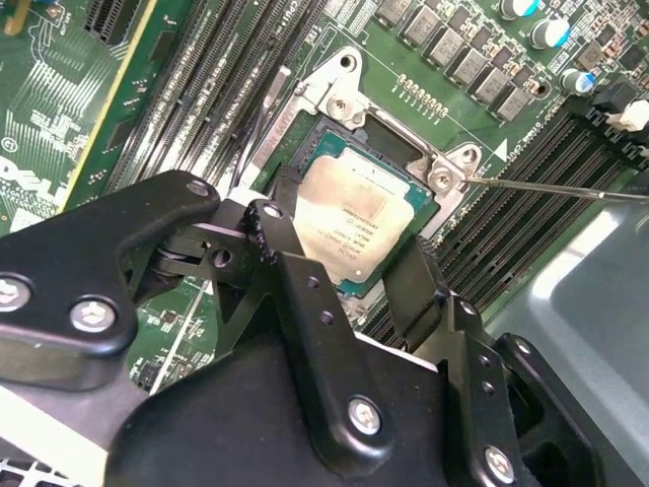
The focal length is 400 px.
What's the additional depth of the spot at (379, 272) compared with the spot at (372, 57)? 1.4 inches
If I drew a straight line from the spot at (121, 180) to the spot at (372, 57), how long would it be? 3.9 inches
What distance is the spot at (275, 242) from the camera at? 3.9 inches
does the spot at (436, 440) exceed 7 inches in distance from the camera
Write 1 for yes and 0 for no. 0
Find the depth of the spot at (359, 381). 2.7 inches
